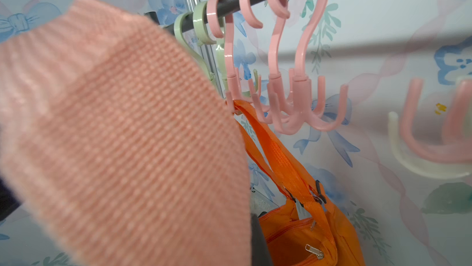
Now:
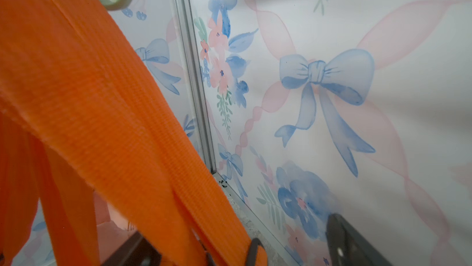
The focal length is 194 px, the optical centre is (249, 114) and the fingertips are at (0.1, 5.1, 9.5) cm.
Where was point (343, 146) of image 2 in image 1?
[341, 149]
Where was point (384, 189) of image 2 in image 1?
[369, 171]
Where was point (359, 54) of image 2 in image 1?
[342, 97]
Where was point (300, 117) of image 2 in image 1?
[310, 134]
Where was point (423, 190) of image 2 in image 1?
[388, 169]
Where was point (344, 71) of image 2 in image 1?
[335, 106]
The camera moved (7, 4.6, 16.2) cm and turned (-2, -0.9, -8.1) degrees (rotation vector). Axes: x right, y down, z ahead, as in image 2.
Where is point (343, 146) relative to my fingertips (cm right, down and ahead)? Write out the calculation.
In image 1: (341, 149)
Lens distortion: small
With the camera's turn undone = (341, 149) rotated by (2, 0.9, 8.1) degrees = (339, 155)
Parallax in y = 155 - 146 = 9 px, too small to triangulate
Depth ≈ 26.8 cm
Right of the camera ≈ 13.0 cm
Down from the camera ≈ 4.1 cm
From the fingertips = (right, down, depth) - fingertips = (13.0, 4.1, 26.8) - (0.1, 5.1, 9.5) = (12.9, -1.0, 17.3) cm
Would closing now pinch that exact spot? no
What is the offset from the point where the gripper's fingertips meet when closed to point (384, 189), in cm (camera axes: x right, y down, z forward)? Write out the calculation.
In image 1: (369, 171)
Lens distortion: small, but non-square pixels can throw off triangulation
Depth ≈ 23.6 cm
Right of the camera ≈ 16.6 cm
Down from the camera ≈ 8.5 cm
From the fingertips = (right, down, depth) - fingertips = (16.6, 8.5, 23.6) - (0.1, 5.1, 9.5) = (16.5, 3.4, 14.1) cm
Would closing now pinch that exact spot? no
